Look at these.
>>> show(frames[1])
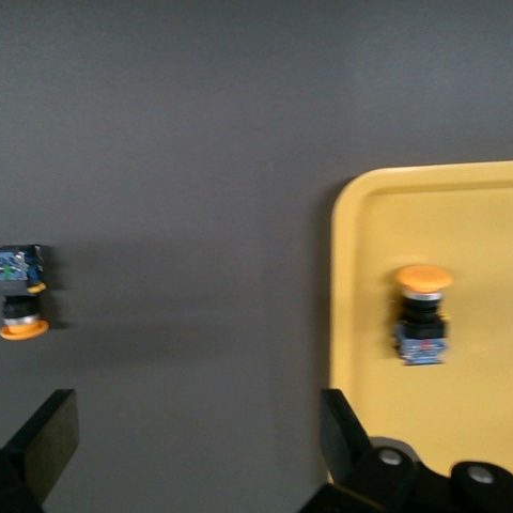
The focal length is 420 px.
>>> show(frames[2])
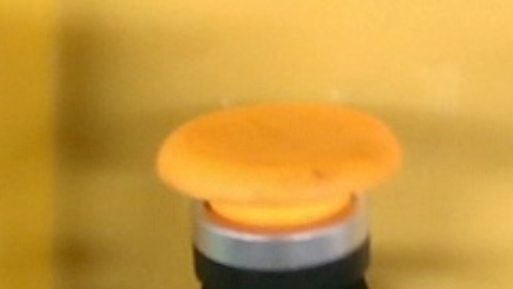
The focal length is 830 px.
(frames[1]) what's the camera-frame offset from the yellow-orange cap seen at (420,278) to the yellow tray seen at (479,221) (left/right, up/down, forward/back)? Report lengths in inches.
right: 2.1, then up: 1.8, then forward: 0.3
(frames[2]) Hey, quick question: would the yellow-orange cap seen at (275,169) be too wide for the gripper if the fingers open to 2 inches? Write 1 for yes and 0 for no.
0
